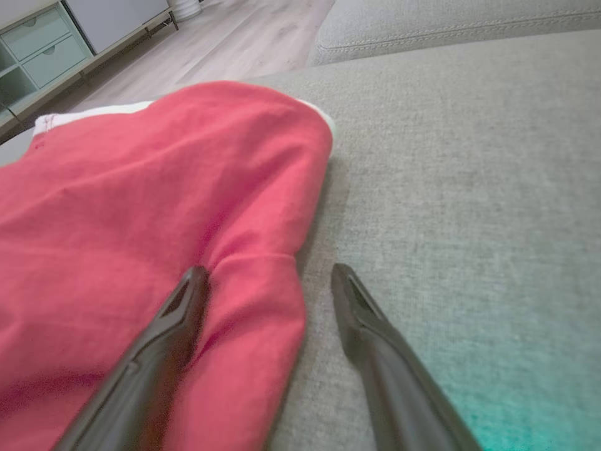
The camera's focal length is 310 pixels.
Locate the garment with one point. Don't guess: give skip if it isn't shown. (101, 251)
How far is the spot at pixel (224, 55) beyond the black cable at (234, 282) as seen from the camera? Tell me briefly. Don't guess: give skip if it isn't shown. skip
